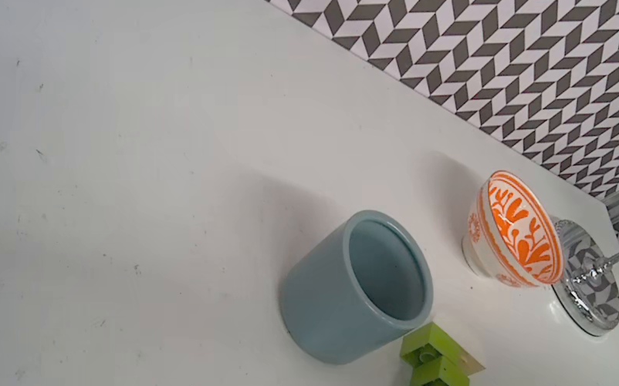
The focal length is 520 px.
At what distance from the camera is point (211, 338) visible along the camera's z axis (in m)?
0.303

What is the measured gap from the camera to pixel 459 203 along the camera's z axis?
0.578m

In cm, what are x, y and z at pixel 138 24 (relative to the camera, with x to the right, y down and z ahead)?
(-12.4, -11.0, 41.0)

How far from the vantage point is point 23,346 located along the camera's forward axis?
0.787ft

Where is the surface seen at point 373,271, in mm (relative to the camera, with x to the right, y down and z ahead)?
(46, 53, 356)

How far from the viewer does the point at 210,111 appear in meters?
0.408

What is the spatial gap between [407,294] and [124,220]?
0.184m

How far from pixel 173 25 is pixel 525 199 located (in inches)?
14.51

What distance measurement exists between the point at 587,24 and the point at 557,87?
3.13 inches

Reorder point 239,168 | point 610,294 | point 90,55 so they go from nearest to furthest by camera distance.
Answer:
point 90,55, point 239,168, point 610,294

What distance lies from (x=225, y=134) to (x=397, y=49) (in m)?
0.271

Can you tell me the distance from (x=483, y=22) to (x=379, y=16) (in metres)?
0.116

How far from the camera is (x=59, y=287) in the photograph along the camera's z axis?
0.874ft

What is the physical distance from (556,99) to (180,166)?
1.719 feet

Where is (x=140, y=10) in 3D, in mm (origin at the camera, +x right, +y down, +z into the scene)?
(-125, -122, 419)

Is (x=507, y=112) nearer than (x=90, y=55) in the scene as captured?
No

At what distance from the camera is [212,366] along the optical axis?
0.294 m

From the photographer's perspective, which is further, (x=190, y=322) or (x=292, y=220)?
(x=292, y=220)

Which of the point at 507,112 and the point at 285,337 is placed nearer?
the point at 285,337

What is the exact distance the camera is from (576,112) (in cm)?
71.4

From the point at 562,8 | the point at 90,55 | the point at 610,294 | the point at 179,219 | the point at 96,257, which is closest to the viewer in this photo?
the point at 96,257

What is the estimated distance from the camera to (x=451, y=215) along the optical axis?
1.827ft

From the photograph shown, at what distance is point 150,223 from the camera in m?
0.322
